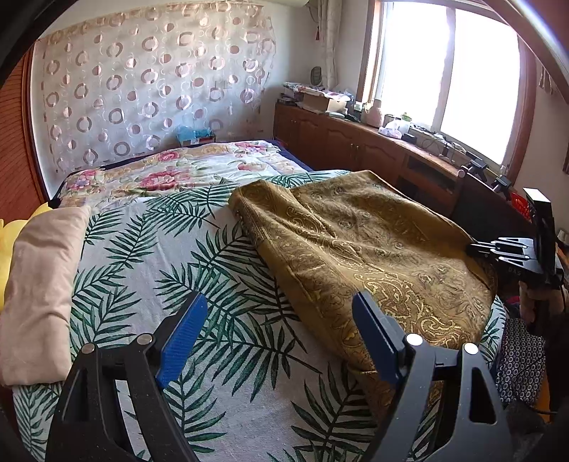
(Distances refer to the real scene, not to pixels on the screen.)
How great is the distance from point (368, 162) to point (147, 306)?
1483 millimetres

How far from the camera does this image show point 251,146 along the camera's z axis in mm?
1351

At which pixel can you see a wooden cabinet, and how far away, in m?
(356, 142), 1.355 m

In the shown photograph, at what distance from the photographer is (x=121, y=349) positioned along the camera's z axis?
61mm

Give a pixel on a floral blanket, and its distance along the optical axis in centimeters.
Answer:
[170,171], 99.1 centimeters

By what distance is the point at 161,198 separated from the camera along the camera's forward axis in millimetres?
297

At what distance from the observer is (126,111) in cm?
123.9

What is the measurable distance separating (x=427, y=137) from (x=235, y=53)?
1.687 metres

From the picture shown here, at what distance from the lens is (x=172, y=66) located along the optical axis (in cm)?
121.6

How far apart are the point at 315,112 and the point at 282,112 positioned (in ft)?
1.543

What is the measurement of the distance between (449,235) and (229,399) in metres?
0.356

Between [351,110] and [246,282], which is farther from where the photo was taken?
[351,110]

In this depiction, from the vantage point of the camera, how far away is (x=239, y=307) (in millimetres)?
182

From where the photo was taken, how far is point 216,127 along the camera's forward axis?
1778mm

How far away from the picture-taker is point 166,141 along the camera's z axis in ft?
5.297

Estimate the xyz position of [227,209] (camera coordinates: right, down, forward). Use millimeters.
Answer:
(-69, -40, 290)

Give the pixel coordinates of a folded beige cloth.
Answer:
[42, 284]

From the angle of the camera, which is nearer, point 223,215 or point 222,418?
point 222,418

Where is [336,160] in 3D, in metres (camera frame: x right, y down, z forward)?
(0.437, -0.601, 1.560)

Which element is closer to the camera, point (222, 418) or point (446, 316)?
point (222, 418)
